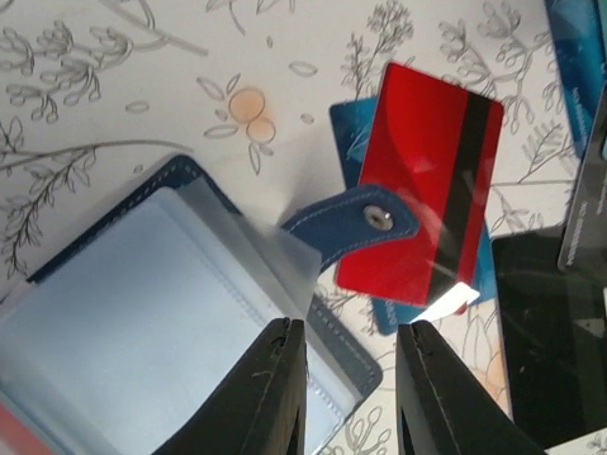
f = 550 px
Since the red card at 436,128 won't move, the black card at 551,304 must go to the left in the image to meet it.
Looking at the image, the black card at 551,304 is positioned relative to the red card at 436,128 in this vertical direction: down.
